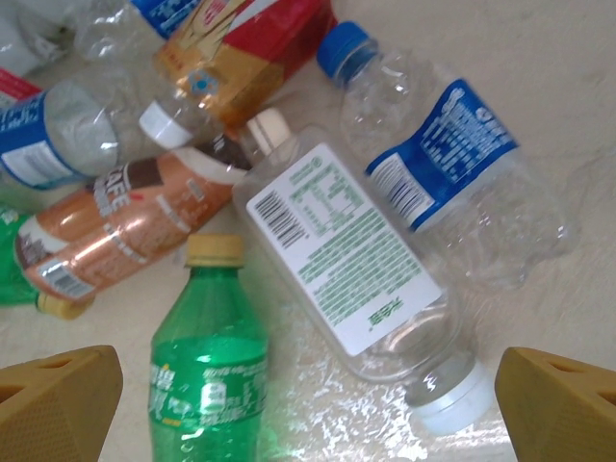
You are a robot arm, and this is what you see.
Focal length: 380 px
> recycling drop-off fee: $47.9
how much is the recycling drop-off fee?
it's $47.9
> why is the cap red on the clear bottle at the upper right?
it's not red, that cap is blue
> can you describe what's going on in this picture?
a bunch of plastic drink bottles are lying on a pale, shiny surface, some clear and others coloured. there's also a shiny red and gold package near the top. two gripper fingers poke in from the lower left and right edges.
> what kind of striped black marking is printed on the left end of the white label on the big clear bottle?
barcode
> Q: distance between the brown bottle at pixel (107, 237) and the white label at pixel (351, 265)?
5 inches
